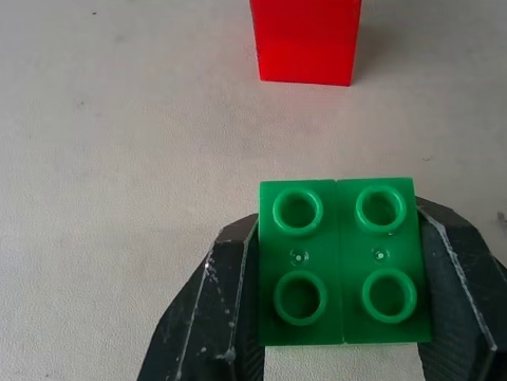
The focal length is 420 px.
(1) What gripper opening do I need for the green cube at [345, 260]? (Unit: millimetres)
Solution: 32 mm
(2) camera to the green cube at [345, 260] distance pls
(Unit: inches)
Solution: 3.2 in
